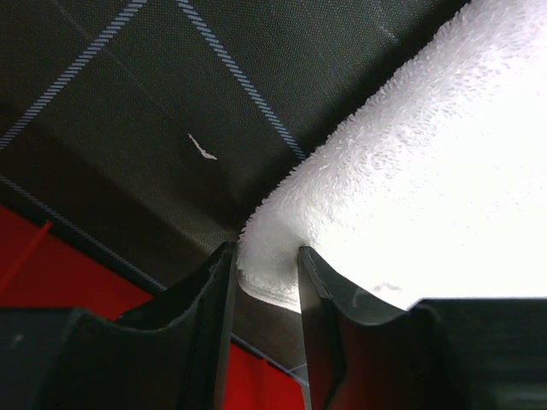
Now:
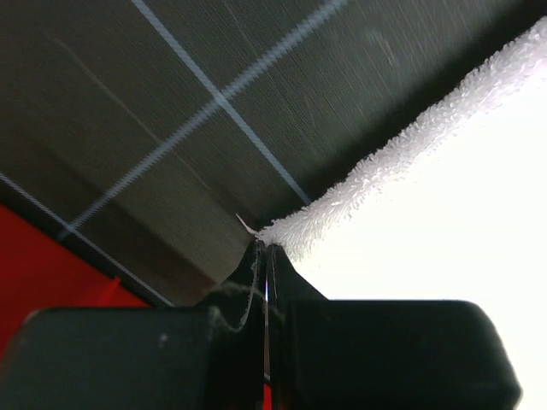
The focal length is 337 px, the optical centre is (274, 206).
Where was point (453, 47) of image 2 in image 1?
out of view
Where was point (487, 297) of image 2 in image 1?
[454, 227]
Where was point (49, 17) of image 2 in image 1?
out of view
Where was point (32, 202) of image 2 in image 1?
out of view
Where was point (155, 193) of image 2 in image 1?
[87, 110]
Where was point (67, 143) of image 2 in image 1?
out of view
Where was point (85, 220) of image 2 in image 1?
[0, 151]
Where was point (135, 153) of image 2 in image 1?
[58, 53]
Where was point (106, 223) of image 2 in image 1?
[27, 153]
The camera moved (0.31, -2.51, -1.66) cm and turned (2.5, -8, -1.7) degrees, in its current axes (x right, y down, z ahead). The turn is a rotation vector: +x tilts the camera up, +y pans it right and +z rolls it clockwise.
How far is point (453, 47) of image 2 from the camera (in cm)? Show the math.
In image 1: out of view, so can't triangulate
Estimated depth ~ 10.3 cm
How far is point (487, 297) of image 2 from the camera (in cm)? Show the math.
In image 1: (454, 227)
Lens distortion: small
Without the rotation = (454, 227) rotated by (-2.5, 8, 1.7) degrees = (520, 251)
Disparity in y = 251 - 297 = -46 px
Pixels from centre = 251 - 206 = 45 px
Depth = (focal length * move down - pixels from centre * move ahead) / disparity = (337 * (-2.51) - 45 * (-1.66)) / (-46) = (-845.87 - (-74.7)) / (-46) = -771.17 / (-46) = 16.8 cm
